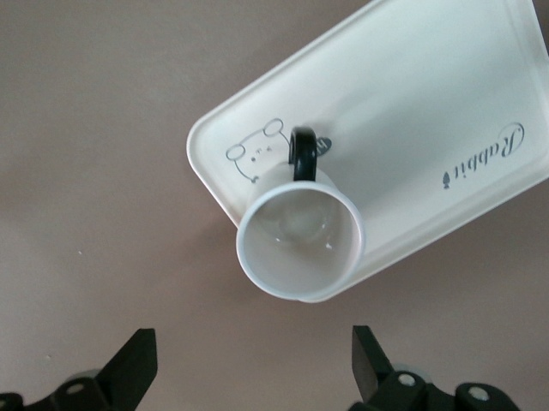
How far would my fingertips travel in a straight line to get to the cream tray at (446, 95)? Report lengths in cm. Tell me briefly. It measures 26.2cm.
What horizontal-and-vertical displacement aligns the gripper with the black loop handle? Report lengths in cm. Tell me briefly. Just 2.8cm to the right and 9.4cm up.
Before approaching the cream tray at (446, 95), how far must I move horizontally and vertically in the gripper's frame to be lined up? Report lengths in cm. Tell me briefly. You'd move 16.0cm to the right and 15.1cm up.
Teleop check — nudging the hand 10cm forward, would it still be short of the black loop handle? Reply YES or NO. NO.
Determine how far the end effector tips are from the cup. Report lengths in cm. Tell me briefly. I'd put it at 17.7cm.
